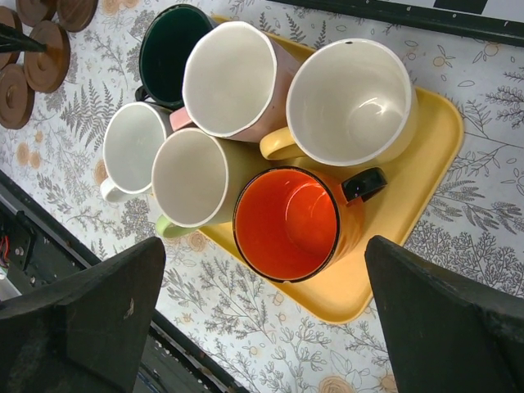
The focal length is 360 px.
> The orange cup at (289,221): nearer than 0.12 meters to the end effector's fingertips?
nope
